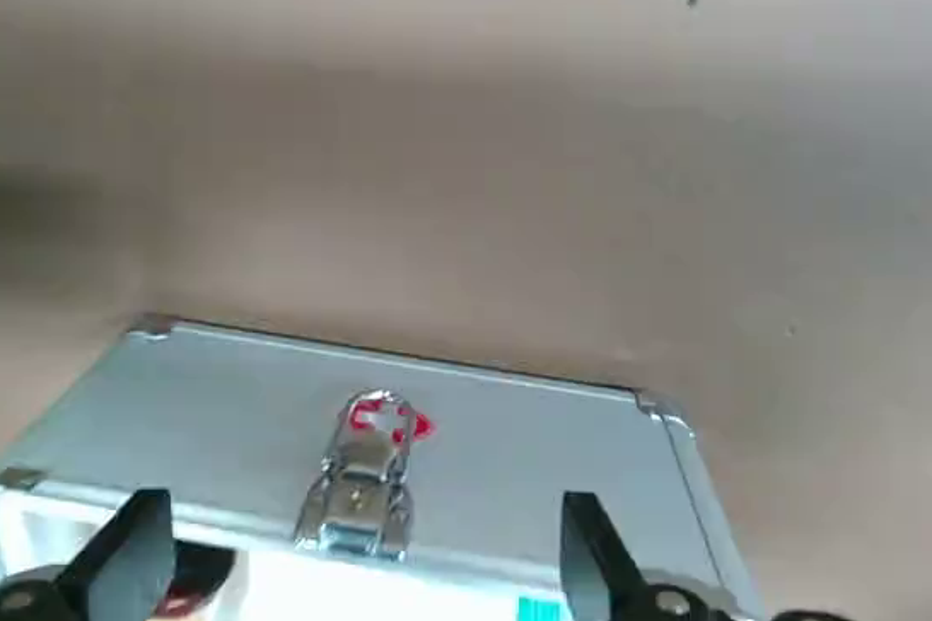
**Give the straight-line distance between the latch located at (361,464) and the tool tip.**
About 5.8 cm straight-line.

